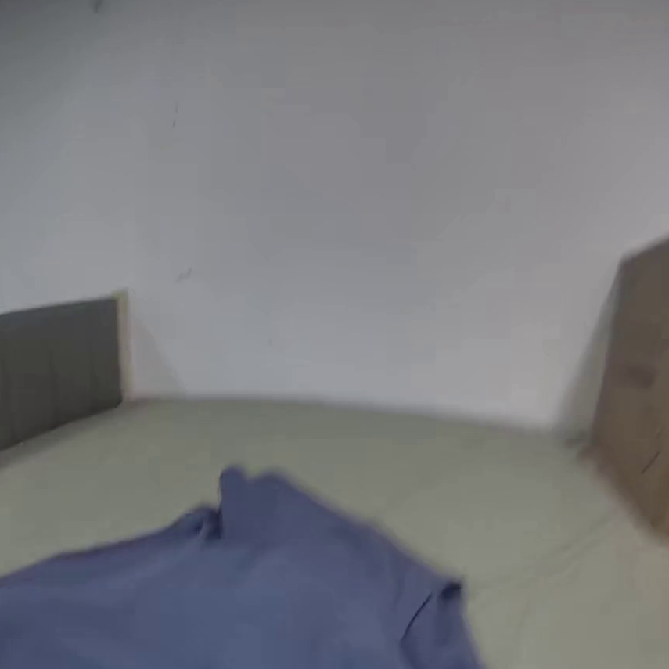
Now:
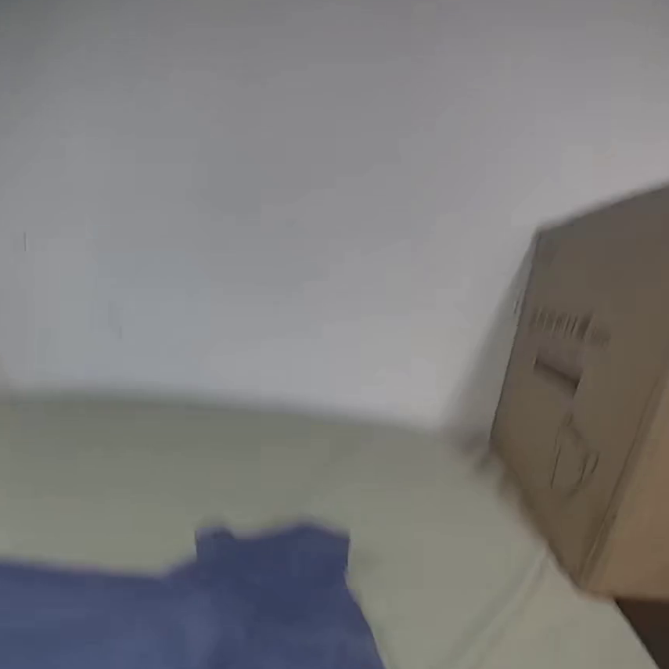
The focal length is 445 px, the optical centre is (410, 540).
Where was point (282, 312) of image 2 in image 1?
[420, 333]
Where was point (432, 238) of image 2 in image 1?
[537, 271]
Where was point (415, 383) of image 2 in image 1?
[531, 389]
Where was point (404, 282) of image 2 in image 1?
[518, 307]
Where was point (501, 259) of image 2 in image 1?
[594, 285]
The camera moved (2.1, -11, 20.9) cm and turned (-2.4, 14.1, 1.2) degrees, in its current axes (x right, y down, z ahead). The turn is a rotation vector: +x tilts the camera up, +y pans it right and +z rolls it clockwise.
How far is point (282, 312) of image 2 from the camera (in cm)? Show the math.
In image 1: (420, 333)
Lens distortion: too large to triangulate
Depth by eye: about 84.8 cm
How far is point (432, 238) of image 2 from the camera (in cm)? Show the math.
In image 1: (537, 271)
Lens distortion: too large to triangulate
Depth by eye: about 78.5 cm
